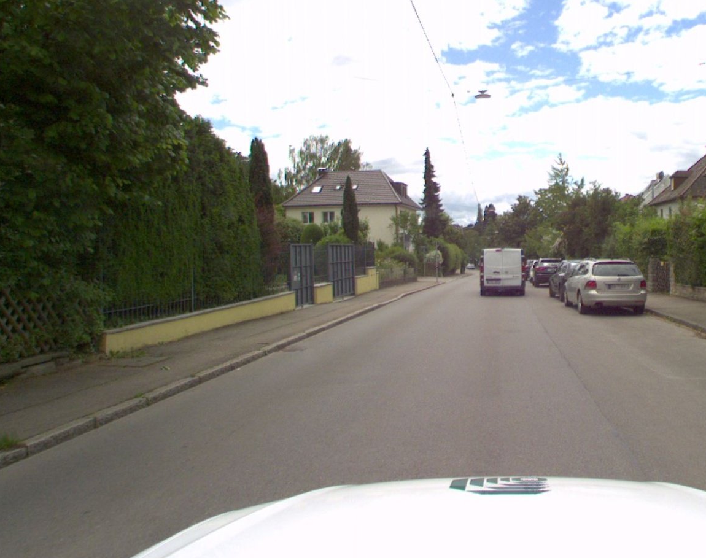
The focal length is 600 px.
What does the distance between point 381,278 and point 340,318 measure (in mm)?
15390

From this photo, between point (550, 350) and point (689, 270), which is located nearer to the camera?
point (550, 350)

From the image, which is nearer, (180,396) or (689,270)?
(180,396)

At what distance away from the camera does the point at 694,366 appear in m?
7.25

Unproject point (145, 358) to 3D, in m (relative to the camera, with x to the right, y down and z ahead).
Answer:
(-2.99, 1.17, 10.14)

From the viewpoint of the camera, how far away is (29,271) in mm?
8767

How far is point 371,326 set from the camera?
14.4 metres

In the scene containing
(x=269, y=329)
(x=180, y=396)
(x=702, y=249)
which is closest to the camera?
(x=180, y=396)

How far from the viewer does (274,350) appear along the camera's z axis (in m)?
11.4

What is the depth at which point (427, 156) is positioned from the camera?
77829mm

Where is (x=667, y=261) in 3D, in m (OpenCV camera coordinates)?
(10.35, -0.53, 17.87)

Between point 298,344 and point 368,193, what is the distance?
171 feet

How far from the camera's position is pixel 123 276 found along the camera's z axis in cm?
1066

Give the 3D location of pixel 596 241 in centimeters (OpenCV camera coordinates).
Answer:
(1455, -217, 3330)

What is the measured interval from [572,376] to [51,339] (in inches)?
274

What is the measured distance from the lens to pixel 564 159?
52.0 metres

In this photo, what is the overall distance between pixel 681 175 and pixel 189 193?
48644 mm

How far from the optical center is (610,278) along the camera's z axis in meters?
14.1

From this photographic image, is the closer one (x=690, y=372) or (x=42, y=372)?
(x=690, y=372)

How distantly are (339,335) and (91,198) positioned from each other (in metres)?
5.64

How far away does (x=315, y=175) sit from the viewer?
8260cm

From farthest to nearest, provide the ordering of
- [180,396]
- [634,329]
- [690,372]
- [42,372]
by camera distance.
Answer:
[634,329], [42,372], [180,396], [690,372]

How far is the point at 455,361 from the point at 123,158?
5192mm
